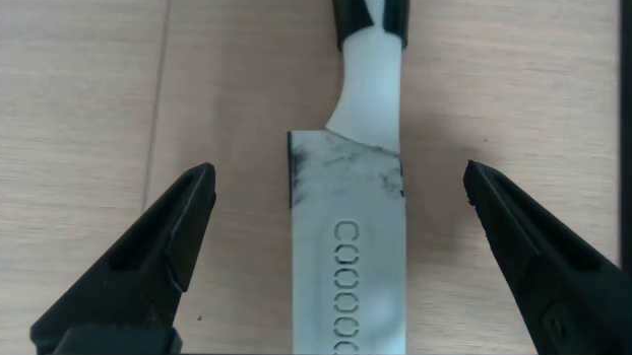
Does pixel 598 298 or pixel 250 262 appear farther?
pixel 250 262

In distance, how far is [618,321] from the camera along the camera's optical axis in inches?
2.49

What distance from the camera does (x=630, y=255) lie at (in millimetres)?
145

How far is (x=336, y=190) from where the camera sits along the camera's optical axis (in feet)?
0.430

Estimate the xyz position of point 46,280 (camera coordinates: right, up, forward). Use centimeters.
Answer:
(-12.2, -4.7, 14.8)

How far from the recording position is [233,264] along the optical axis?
5.82 inches

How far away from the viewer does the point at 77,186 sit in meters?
0.154

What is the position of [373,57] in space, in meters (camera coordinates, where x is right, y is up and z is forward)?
(0.024, 0.051, 0.140)

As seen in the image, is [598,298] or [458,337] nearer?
[598,298]

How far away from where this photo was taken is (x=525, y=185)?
151 mm

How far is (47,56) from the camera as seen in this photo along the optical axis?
0.163 m

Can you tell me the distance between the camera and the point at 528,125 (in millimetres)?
155

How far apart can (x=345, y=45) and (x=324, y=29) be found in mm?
25

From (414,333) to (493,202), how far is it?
0.236 ft

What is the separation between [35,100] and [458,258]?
0.214 metres

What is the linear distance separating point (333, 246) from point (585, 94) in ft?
0.465

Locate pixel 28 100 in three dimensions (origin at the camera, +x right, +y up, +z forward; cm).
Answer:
(-14.0, 3.7, 16.0)

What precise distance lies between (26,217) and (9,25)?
9.7cm

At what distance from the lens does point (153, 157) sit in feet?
0.509

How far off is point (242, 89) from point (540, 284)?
0.456ft

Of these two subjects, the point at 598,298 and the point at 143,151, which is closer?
the point at 598,298
